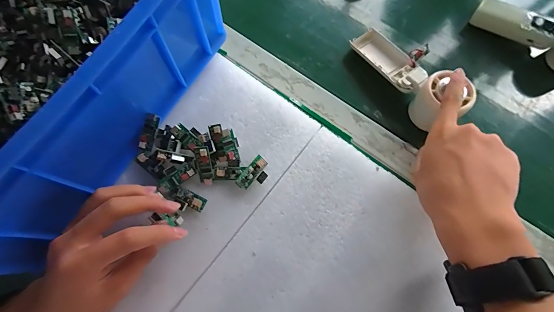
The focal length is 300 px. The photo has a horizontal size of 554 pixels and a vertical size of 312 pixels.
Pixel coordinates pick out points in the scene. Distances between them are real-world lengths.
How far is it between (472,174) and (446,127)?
0.06 m

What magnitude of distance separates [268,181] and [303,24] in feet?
0.83

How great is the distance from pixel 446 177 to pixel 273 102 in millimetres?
189

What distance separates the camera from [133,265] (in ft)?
0.85

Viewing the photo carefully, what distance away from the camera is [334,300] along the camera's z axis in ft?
0.92

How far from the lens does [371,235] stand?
0.985 ft

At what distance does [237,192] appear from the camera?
1.013 feet

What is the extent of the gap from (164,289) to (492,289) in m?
0.26

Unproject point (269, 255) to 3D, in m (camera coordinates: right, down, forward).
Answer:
(-0.008, 0.096, 0.292)

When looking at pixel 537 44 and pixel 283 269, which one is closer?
pixel 283 269

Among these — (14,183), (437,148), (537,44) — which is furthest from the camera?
(537,44)

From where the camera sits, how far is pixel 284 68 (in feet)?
1.30

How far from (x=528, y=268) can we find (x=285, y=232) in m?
0.19

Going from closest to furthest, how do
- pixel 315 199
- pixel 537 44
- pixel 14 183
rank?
pixel 14 183, pixel 315 199, pixel 537 44

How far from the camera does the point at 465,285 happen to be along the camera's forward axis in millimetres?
203

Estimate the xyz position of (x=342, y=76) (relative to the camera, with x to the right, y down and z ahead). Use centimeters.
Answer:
(9.0, -10.8, 40.9)

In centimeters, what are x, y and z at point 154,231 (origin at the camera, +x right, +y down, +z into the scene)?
(-10.2, 6.3, 24.9)

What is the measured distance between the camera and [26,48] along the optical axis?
0.909 feet

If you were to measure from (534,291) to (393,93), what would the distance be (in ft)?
0.89

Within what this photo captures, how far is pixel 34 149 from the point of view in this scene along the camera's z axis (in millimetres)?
209

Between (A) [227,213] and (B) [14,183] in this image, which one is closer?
(B) [14,183]

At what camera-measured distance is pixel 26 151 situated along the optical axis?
0.20 meters

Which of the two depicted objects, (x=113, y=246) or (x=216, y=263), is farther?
(x=216, y=263)
